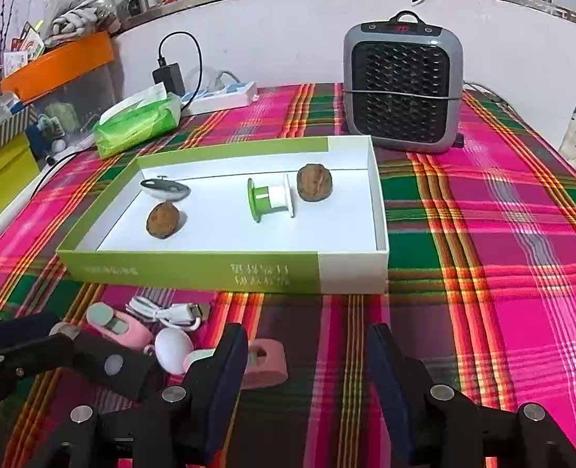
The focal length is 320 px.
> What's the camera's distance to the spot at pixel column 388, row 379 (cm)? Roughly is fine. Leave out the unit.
9
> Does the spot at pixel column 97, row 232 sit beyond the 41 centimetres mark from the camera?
No.
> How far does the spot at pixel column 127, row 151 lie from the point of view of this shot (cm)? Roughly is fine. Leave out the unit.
43
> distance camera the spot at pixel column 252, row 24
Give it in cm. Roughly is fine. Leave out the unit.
52
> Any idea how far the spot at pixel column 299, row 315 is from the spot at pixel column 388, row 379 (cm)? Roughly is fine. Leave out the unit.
10
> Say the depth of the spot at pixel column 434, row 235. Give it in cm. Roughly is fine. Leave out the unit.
21
